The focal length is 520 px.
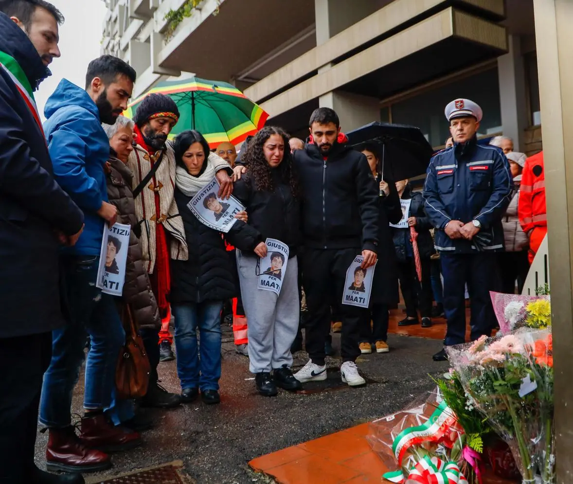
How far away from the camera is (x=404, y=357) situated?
4.70 meters

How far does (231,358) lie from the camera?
516 cm

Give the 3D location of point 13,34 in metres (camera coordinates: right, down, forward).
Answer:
(-1.02, -0.78, 1.94)

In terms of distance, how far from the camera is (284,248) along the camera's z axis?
3.80 metres

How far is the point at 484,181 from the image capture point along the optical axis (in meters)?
4.36

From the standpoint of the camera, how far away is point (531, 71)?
29.2ft

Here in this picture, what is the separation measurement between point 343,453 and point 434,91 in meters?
9.04

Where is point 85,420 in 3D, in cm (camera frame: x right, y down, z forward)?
(-106, 95, 275)

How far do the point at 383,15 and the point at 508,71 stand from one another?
7.73ft

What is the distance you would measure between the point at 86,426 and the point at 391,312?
609cm

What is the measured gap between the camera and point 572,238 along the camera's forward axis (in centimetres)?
166

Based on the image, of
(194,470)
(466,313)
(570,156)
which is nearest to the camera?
(570,156)

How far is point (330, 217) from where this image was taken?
13.0ft

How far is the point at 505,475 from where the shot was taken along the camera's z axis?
2.10 m

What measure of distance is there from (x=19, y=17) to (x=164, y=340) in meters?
3.72

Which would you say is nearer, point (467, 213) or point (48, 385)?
point (48, 385)

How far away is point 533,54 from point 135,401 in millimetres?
8708

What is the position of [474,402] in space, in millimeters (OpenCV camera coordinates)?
(724, 616, 1995)

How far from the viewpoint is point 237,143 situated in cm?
596

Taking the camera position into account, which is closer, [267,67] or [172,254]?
[172,254]

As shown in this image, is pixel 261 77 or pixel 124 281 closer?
pixel 124 281

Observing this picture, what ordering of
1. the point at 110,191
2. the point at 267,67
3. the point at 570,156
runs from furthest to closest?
the point at 267,67 → the point at 110,191 → the point at 570,156

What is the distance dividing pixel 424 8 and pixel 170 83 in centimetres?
492
